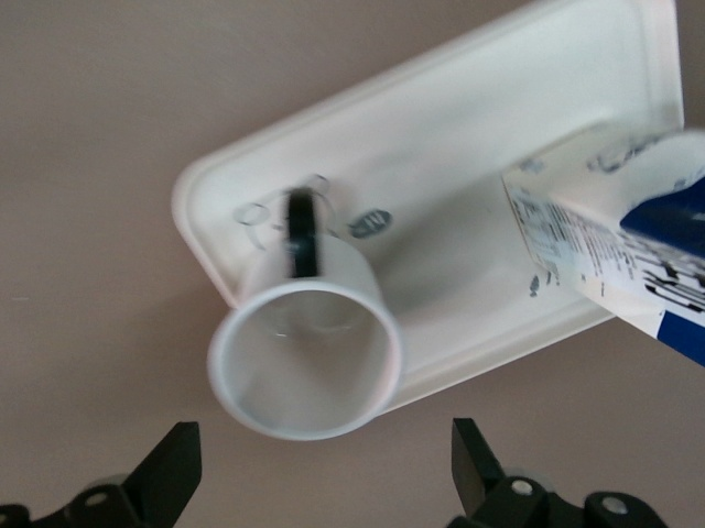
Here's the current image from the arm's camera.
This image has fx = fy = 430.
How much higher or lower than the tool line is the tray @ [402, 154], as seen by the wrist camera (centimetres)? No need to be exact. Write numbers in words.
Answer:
twelve centimetres up
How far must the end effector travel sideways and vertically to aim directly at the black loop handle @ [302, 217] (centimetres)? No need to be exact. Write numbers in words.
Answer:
two centimetres to the left, eight centimetres up
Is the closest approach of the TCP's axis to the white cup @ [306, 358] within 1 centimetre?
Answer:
nope
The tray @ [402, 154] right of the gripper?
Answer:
yep
